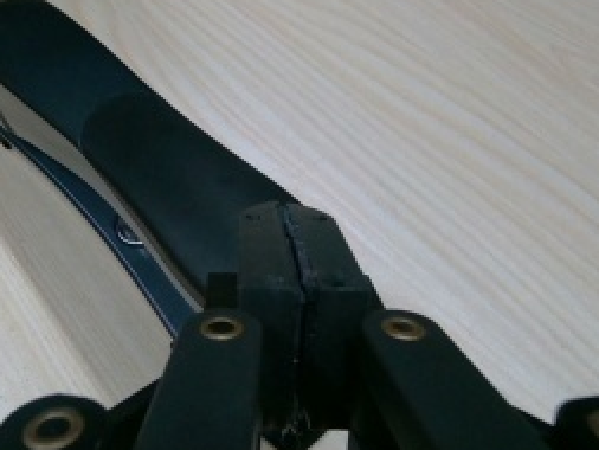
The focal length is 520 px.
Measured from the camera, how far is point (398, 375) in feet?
0.214

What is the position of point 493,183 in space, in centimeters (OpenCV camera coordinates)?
(8.9, -2.0, 25.2)

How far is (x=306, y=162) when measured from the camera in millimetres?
249

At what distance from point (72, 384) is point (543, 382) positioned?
18.5 cm

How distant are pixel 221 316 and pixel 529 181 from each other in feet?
0.713

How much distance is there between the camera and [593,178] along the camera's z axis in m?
0.258

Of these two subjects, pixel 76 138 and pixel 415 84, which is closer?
pixel 76 138

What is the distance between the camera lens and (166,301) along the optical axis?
0.197m

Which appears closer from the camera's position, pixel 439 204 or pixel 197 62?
pixel 439 204

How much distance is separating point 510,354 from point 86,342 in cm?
17.1

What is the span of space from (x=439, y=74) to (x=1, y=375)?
252 millimetres

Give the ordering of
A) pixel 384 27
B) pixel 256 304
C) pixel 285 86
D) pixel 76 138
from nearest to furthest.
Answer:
pixel 256 304
pixel 76 138
pixel 285 86
pixel 384 27

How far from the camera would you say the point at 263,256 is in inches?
3.45

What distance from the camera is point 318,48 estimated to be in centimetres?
28.1

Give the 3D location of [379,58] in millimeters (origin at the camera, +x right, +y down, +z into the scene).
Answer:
(42, -90, 281)

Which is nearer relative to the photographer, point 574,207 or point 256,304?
point 256,304

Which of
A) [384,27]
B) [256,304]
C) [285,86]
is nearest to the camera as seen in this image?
[256,304]

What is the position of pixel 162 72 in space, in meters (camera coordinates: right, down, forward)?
(-0.073, -0.082, 0.267)

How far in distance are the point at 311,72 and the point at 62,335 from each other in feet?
0.584

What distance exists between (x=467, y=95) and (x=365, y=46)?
5.9cm

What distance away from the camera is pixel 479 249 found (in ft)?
0.777

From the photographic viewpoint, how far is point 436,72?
280mm

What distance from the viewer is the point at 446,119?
26.7 cm
